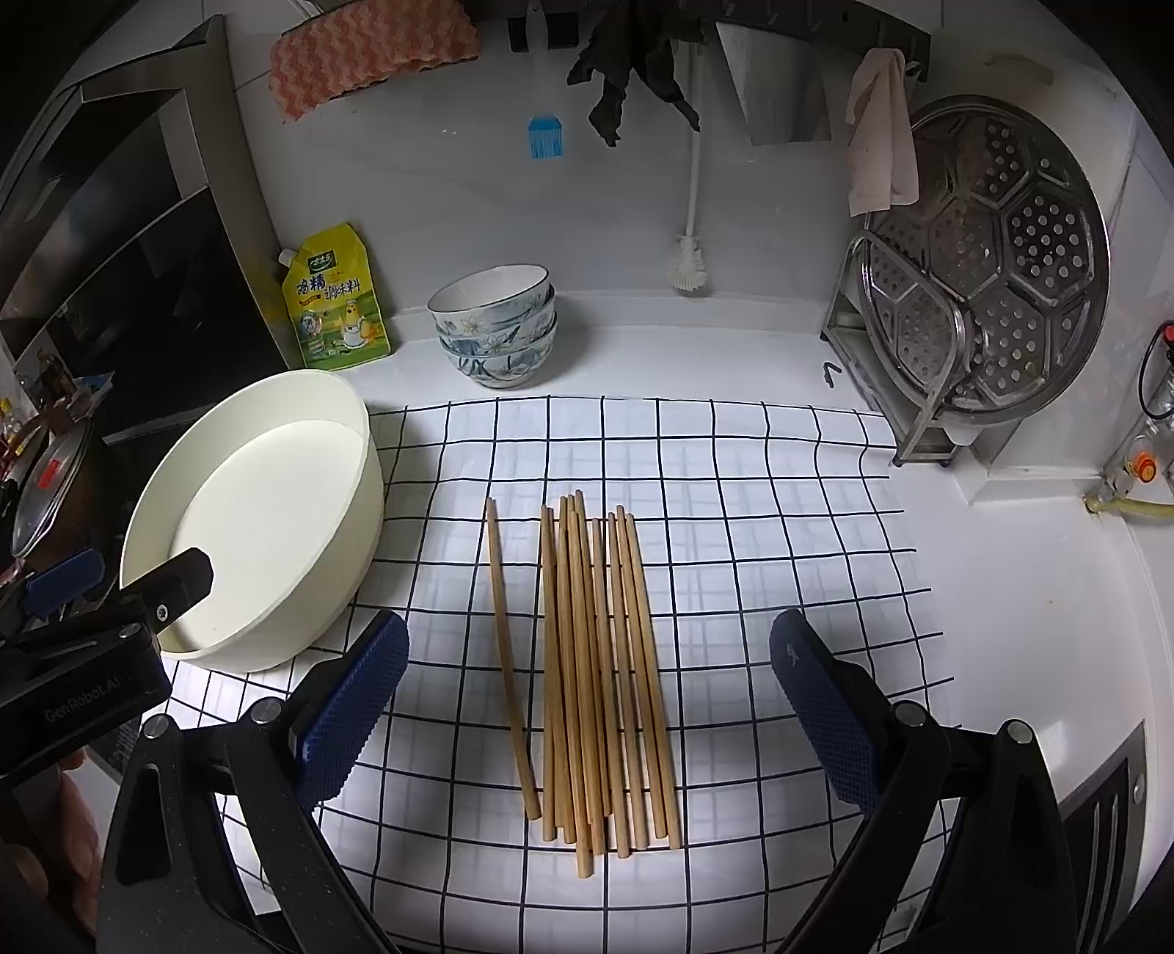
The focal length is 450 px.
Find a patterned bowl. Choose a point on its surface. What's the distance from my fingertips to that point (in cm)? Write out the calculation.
Where the fingertips would meet: pixel (593, 624), depth ≈ 12.9 cm
Patterned bowl: pixel (503, 369), depth ≈ 39.5 cm
Forward = object depth − fingertip depth = 39.5 − 12.9 = 26.6 cm
Right of the fingertips ≈ -7.9 cm
Down from the fingertips ≈ -15.6 cm
Total distance = √(forward² + right² + down²) = √(26.6² + (-7.9)² + (-15.6)²) = 31.8 cm
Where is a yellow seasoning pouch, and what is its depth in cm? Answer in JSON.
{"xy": [328, 289], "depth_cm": 42.6}
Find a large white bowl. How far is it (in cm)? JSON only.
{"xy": [275, 481], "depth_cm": 34.7}
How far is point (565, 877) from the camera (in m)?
0.193
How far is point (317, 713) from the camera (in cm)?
6.5
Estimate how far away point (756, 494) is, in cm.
34.8
